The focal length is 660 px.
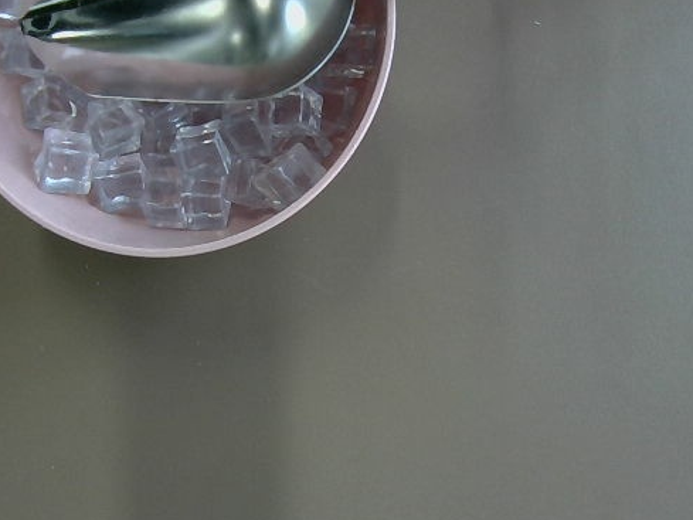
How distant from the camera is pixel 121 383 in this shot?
37.5 centimetres

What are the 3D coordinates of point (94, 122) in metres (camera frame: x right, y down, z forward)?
(-0.122, -0.066, 0.316)

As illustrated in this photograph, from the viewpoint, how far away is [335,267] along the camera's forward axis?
14.71 inches

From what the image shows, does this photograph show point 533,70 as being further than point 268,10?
Yes

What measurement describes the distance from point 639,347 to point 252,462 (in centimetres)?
22.7

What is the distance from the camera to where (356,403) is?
1.215 feet

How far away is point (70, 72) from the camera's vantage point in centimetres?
30.1

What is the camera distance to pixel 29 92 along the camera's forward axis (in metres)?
0.321

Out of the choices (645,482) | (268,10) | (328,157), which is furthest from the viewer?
(645,482)

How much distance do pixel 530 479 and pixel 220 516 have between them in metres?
0.177

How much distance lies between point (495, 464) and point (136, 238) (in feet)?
0.750

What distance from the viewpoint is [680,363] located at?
0.366m

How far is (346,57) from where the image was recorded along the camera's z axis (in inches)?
12.21

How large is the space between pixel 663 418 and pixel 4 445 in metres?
0.376

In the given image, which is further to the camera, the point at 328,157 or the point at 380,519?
the point at 380,519

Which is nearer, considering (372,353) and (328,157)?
(328,157)

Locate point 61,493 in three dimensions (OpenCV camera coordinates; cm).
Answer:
(-16.5, 13.5, 37.3)

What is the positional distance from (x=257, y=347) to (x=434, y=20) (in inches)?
8.36

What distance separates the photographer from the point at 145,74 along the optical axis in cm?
29.3

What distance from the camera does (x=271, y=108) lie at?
0.310 meters

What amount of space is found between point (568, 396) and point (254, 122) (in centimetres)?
22.7

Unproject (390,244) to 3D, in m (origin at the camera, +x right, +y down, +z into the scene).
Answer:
(0.025, -0.009, 0.373)

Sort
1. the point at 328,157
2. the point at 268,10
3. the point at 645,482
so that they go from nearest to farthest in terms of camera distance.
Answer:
the point at 268,10 < the point at 328,157 < the point at 645,482
